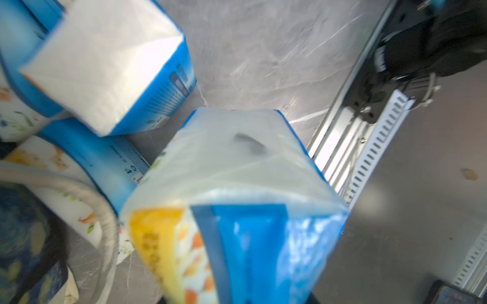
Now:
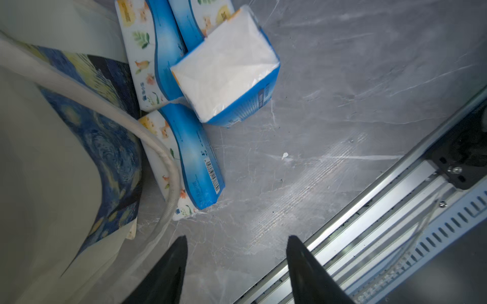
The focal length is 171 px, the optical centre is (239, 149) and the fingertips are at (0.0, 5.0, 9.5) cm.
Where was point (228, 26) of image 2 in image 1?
out of view
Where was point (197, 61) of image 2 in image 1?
[62, 51]
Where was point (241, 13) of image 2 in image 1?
out of view
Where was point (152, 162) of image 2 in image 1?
[54, 207]
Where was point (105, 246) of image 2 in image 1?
out of view
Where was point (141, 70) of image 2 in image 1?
out of view
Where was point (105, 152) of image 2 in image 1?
out of view
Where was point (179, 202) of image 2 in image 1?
[119, 237]
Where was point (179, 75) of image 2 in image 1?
[40, 78]
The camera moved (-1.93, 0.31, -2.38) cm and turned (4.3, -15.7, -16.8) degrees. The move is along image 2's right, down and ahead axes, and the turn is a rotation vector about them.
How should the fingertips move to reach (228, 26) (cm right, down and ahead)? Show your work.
Match in image 1: out of view, so can't triangulate
Depth ≈ 15.6 cm
Right of the camera ≈ -0.9 cm
Down from the camera ≈ -10.5 cm
From the fingertips = (right, down, depth) − fingertips = (-0.9, -10.5, 15.6) − (0.0, 5.0, 9.5) = (-0.9, -15.5, 6.1) cm
Would the fingertips close on that exact spot? no
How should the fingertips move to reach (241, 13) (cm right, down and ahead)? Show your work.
Match in image 1: out of view, so can't triangulate
Depth ≈ 15.4 cm
Right of the camera ≈ 0.2 cm
Down from the camera ≈ -11.5 cm
From the fingertips = (right, down, depth) − fingertips = (0.2, -11.5, 15.4) − (0.0, 5.0, 9.5) = (0.2, -16.5, 5.9) cm
Would the fingertips close on that exact spot? no
